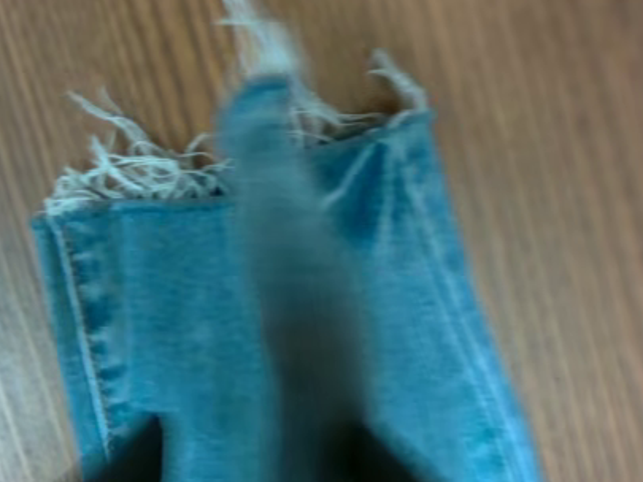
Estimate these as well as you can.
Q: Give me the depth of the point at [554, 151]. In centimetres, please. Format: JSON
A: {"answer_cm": 19.0}
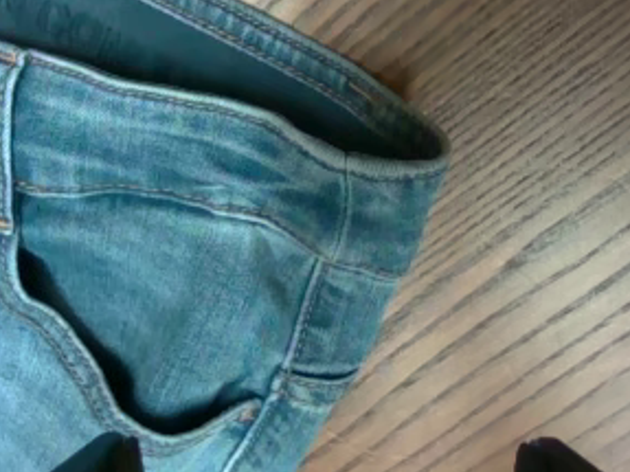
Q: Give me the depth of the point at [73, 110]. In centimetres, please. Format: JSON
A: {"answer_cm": 17.3}
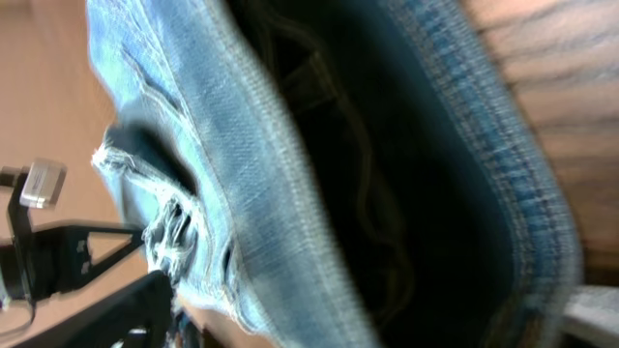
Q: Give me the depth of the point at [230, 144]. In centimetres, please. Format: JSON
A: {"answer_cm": 9.2}
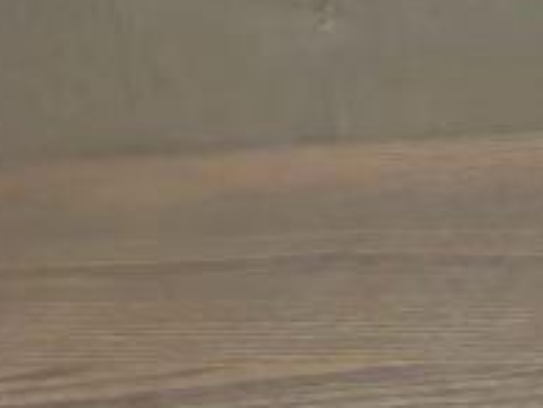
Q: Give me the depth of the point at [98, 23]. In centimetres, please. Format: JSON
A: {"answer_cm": 64.5}
